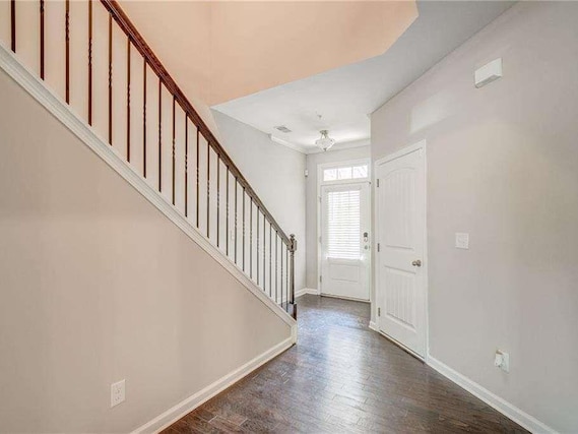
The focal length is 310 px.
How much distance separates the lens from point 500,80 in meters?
2.18

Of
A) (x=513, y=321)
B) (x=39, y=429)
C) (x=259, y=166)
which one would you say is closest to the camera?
(x=39, y=429)

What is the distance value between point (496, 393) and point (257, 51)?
3.54 meters

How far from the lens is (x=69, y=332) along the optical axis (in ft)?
4.86

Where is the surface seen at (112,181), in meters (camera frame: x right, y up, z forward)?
(-0.94, 0.19, 1.65)

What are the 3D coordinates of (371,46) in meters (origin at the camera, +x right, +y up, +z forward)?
(0.66, 1.36, 2.50)

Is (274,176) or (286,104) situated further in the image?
(274,176)

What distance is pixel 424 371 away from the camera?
2.74 metres

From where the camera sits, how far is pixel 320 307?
188 inches

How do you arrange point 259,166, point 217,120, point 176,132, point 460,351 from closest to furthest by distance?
point 460,351, point 176,132, point 217,120, point 259,166

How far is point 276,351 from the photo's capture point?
3032mm

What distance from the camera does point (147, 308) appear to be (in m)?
1.85

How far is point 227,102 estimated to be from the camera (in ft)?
11.1

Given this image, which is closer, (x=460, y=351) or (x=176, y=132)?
(x=460, y=351)

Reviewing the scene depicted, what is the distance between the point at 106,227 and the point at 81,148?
408 mm

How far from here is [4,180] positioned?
126 centimetres

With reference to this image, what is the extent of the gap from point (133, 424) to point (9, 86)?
72.1 inches

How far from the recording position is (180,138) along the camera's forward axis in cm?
306

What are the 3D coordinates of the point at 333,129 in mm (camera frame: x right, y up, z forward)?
(643, 1259, 4494)

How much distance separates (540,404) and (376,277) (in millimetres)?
1957

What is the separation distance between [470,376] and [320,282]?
10.9ft

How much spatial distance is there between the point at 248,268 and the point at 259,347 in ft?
4.72

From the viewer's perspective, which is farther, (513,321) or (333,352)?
(333,352)
